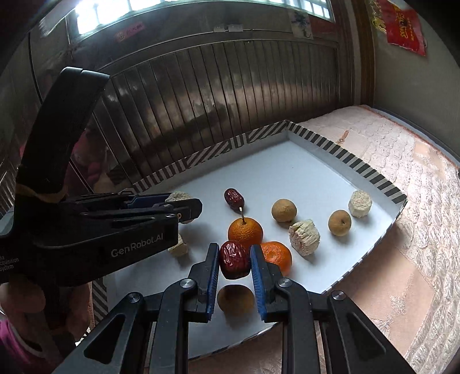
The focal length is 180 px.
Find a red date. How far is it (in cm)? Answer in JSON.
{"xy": [234, 260], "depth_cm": 10.7}
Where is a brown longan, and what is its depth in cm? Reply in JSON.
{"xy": [236, 299], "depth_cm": 10.9}
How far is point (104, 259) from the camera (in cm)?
6.0
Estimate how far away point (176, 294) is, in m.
0.067
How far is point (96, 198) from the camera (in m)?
0.119
